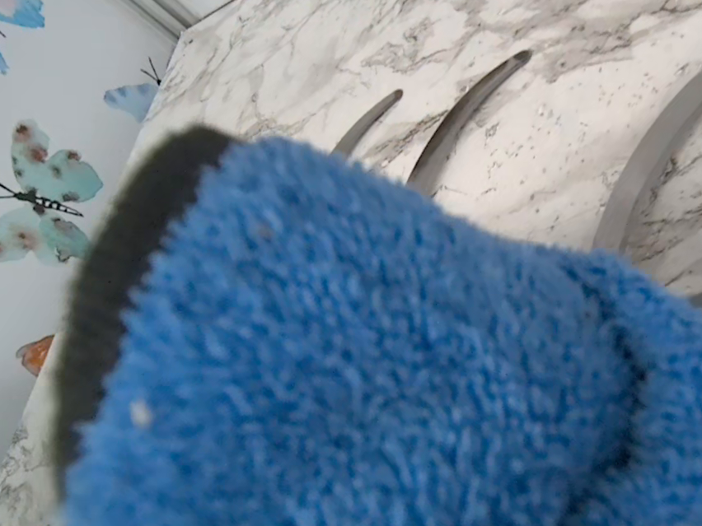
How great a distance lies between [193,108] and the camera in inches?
26.22

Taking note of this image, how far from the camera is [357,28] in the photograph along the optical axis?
1.568ft

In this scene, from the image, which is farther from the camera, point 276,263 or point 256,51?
point 256,51

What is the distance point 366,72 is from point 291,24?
0.165 metres

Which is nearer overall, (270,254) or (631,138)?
(270,254)

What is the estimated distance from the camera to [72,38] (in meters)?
0.780

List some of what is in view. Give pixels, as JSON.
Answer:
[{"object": "blue rag", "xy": [381, 458]}]

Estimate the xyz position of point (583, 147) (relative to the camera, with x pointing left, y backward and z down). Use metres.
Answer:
(-0.113, -0.260, -0.053)

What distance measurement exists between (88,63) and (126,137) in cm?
8.1

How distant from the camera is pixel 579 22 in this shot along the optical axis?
29.8cm

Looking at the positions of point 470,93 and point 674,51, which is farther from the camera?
point 470,93

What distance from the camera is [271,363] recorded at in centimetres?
5.1

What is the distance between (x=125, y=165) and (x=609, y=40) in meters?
0.658

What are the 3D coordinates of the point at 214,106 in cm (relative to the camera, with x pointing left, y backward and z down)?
(12.3, -62.4, -13.8)

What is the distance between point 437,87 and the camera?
36.8 cm

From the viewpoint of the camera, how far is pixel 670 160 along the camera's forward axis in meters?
0.221

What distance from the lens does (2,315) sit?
711mm

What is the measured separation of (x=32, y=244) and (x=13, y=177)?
6.8 centimetres
